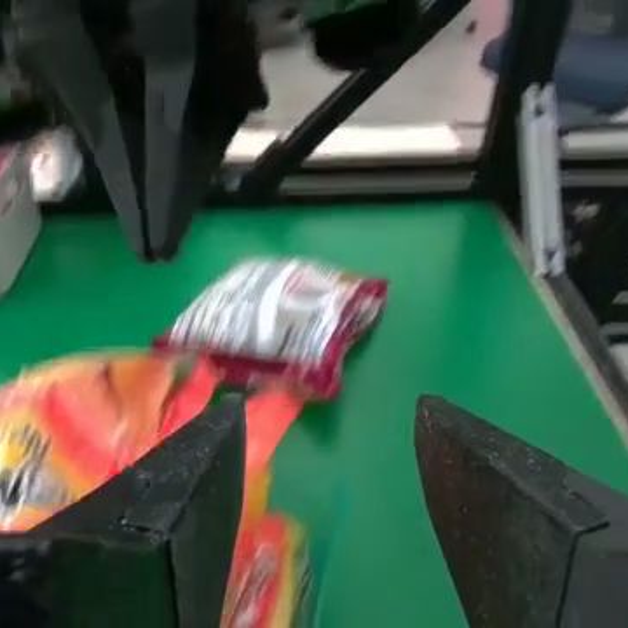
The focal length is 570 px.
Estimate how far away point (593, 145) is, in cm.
56.2
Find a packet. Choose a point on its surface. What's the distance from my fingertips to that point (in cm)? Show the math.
Where the fingertips would meet: at (332, 418), depth ~ 11.0 cm
Packet: at (278, 321), depth ~ 33.9 cm
Forward = object depth - fingertip depth = 33.9 - 11.0 = 22.9 cm
Right of the fingertips ~ -1.1 cm
Down from the fingertips ~ -1.7 cm
Straight-line distance = sqrt(forward**2 + right**2 + down**2) = sqrt(22.9**2 + (-1.1)**2 + (-1.7)**2) = 23.0 cm
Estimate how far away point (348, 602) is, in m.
0.260
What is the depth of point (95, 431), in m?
0.208
